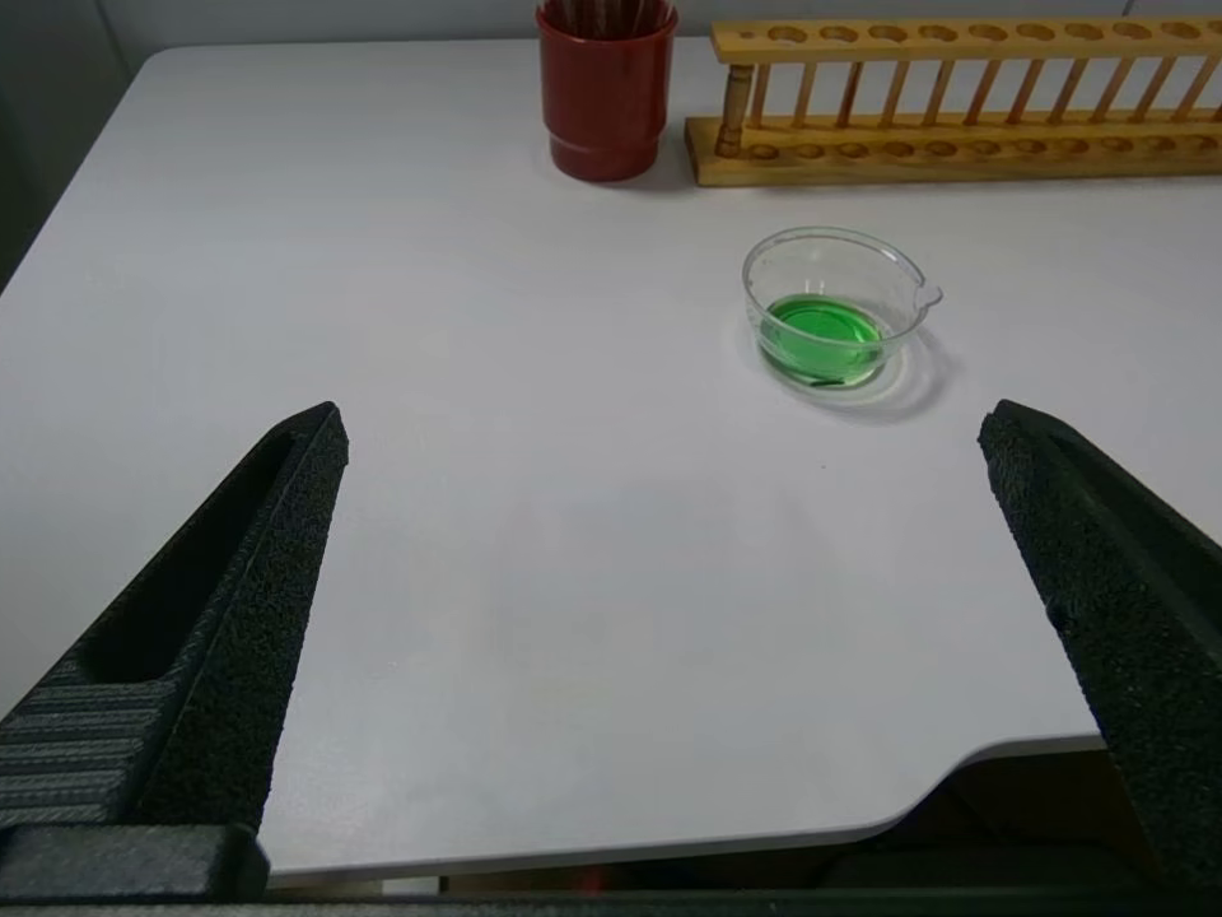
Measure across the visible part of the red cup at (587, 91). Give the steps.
True span ≈ 7.4 cm
Edge pixels: (541, 91), (667, 91)
Span in the image = 667 − 541 = 126 px
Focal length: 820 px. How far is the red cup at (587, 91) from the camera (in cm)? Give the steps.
Depth = focal length × true span / span in the image = 820 × 7.4 / 126 = 48.2 cm
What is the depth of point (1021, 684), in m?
0.301
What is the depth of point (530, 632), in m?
0.312
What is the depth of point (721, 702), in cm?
29.5
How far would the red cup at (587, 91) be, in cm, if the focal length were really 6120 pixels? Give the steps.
Depth = focal length × true span / span in the image = 6120 × 7.4 / 126 = 359.4 cm
